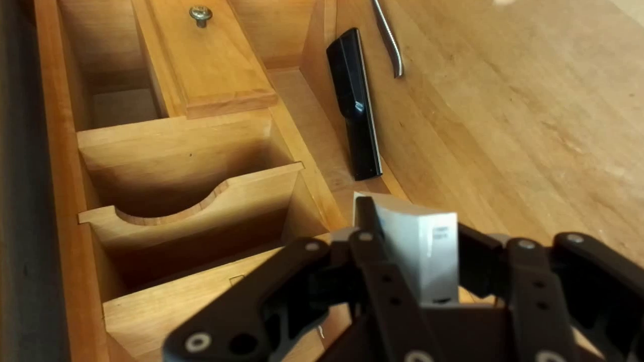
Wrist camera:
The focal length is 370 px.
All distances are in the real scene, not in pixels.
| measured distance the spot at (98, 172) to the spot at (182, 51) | 13 centimetres |
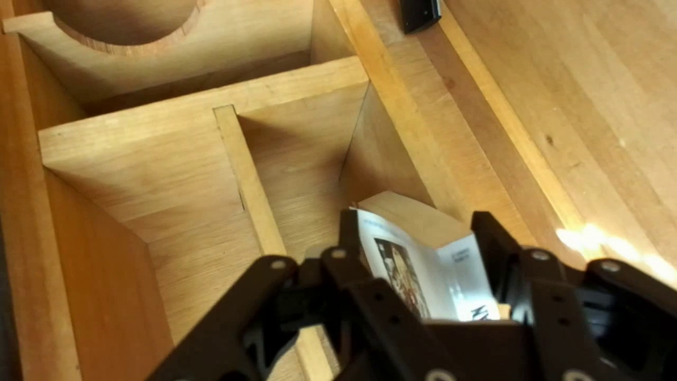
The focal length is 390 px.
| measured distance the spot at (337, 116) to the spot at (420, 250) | 11 centimetres |
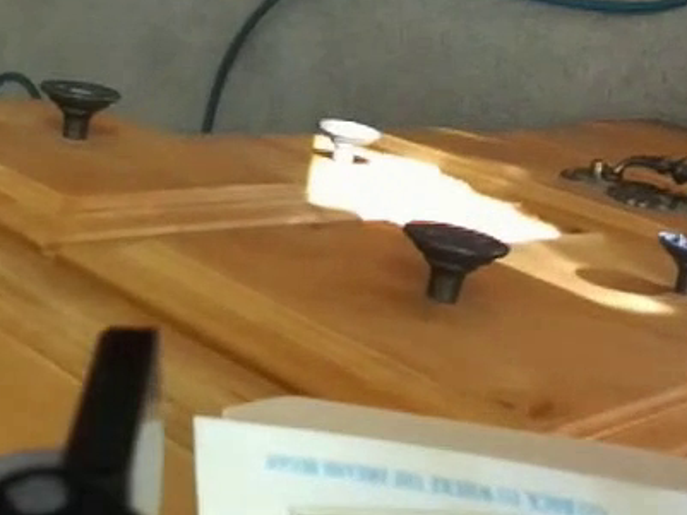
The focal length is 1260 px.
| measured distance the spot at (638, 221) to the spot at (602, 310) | 21 centimetres |
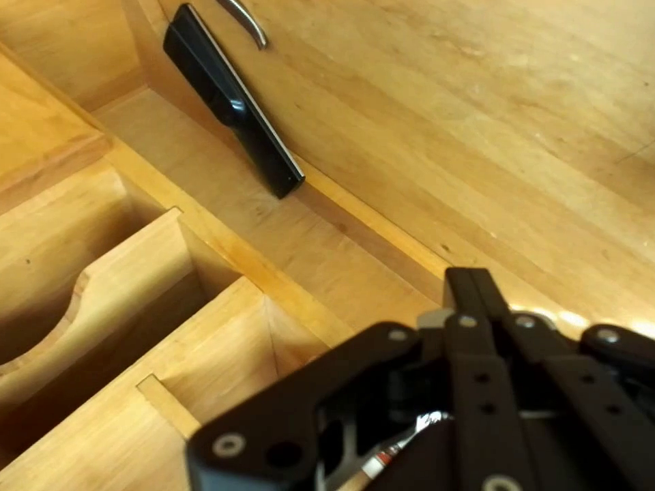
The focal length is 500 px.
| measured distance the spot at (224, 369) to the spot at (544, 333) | 25 centimetres |
